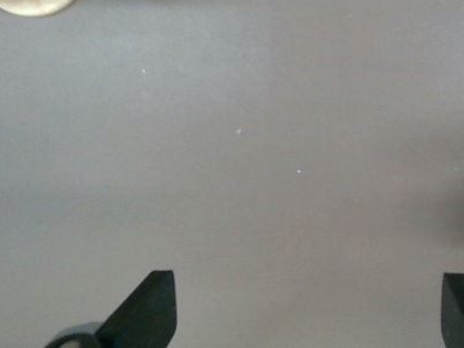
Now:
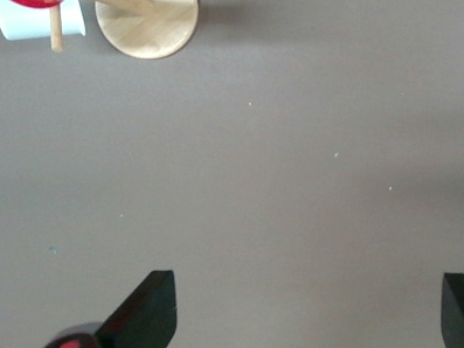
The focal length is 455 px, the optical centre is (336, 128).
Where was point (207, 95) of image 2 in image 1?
[96, 60]
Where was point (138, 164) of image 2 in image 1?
[17, 135]
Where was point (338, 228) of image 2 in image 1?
[241, 215]
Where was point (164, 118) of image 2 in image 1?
[47, 84]
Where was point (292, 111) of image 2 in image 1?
[191, 81]
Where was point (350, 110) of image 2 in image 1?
[255, 82]
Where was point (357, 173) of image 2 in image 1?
[262, 153]
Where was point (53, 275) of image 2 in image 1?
out of view
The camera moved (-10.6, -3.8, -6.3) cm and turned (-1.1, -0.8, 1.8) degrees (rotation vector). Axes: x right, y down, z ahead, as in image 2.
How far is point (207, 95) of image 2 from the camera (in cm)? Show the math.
In image 1: (96, 60)
Lens distortion: small
With the camera's turn undone = (96, 60) rotated by (1.1, 0.8, -1.8) degrees = (101, 59)
Disparity in x = 101 − 207 = -106 px
Pixels from centre = 101 − 336 = -235 px
Depth = (focal length × move right − pixels from centre × move ahead) ÷ disparity = (455 × (-10.6) − (-235) × (-6.3)) ÷ (-106) = (-4823 − 1480.5) ÷ (-106) = -6303.5 ÷ (-106) = 59.5 cm
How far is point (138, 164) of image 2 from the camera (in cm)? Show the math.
In image 1: (17, 135)
Lens distortion: too large to triangulate
Depth ≈ 59.4 cm
